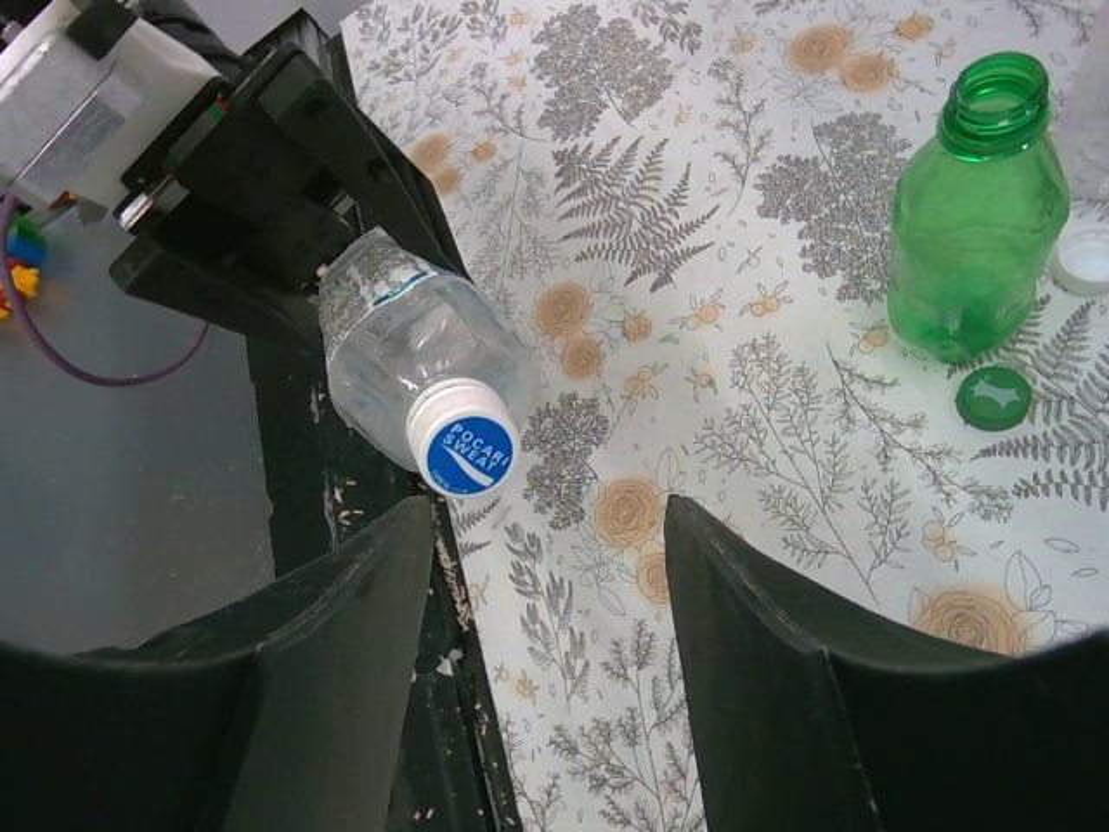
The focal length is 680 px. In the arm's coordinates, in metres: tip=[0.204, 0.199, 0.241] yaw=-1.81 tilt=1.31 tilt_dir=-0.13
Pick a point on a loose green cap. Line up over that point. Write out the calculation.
Loose green cap: at (995, 397)
Going straight down, the gripper lands at: (733, 630)
Error right in the image: about 0.135 m
Error up in the image: about 0.096 m
Image right, in the arm's axes = (cos(yaw), sin(yaw)) = (cos(-1.81), sin(-1.81)) = (-0.237, -0.972)
Image up, in the arm's axes = (-sin(yaw), cos(yaw)) = (0.972, -0.237)
Move = error right * image right + error up * image up = 0.135 * (-0.237, -0.972) + 0.096 * (0.972, -0.237) = (0.061, -0.154) m
New position = tip + move = (0.204, 0.199) + (0.061, -0.154) = (0.265, 0.045) m
Length of the move = sqrt(0.061^2 + (-0.154)^2) = 0.166 m
Lined up before the move (within 0.02 m)? 0.166 >= 0.02, so no
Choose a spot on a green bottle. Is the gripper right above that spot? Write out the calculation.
Green bottle: at (979, 208)
Going straight down, the gripper lands at: (733, 630)
Error right in the image: about 0.122 m
Error up in the image: about 0.123 m
Image right, in the arm's axes = (cos(yaw), sin(yaw)) = (cos(-1.81), sin(-1.81)) = (-0.237, -0.972)
Image up, in the arm's axes = (-sin(yaw), cos(yaw)) = (0.972, -0.237)
Move = error right * image right + error up * image up = 0.122 * (-0.237, -0.972) + 0.123 * (0.972, -0.237) = (0.091, -0.148) m
New position = tip + move = (0.204, 0.199) + (0.091, -0.148) = (0.295, 0.051) m
Length of the move = sqrt(0.091^2 + (-0.148)^2) = 0.174 m
Lined up (within 0.02 m)? 0.174 >= 0.02, so no
